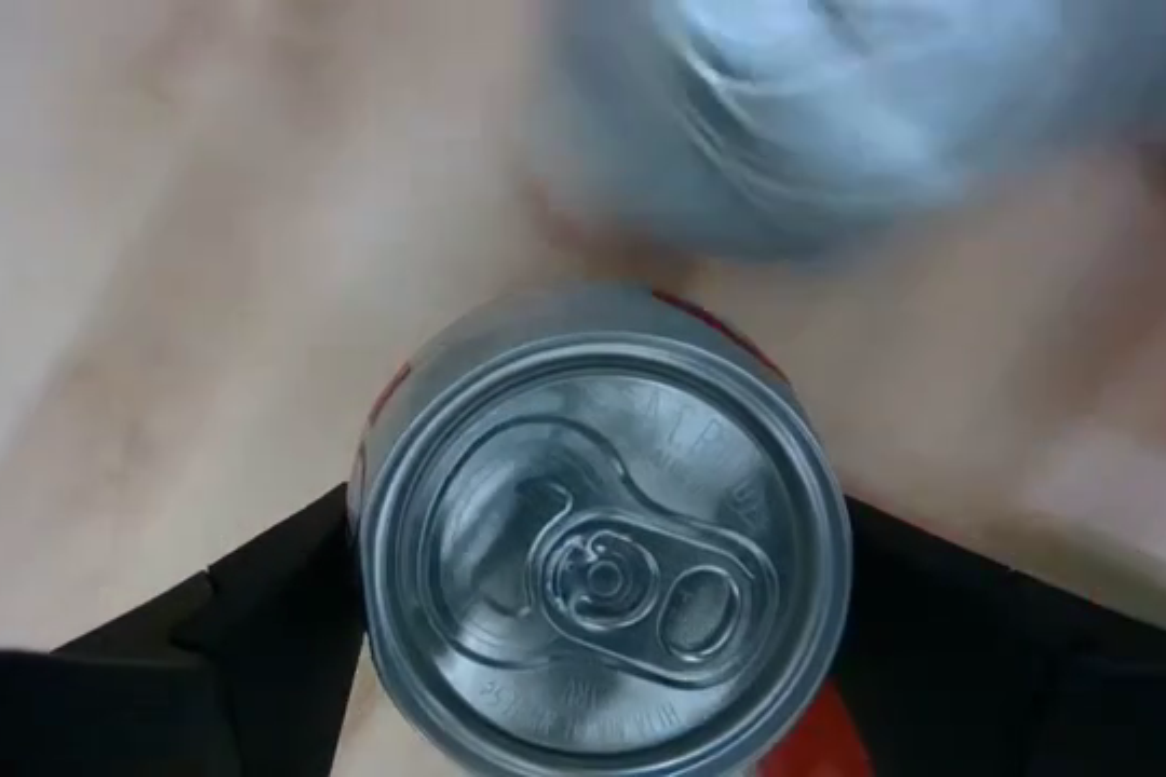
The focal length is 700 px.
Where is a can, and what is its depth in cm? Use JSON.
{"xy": [597, 503], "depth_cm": 8.2}
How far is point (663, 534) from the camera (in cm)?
8.2
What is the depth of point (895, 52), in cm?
18.9
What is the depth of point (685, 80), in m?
0.184
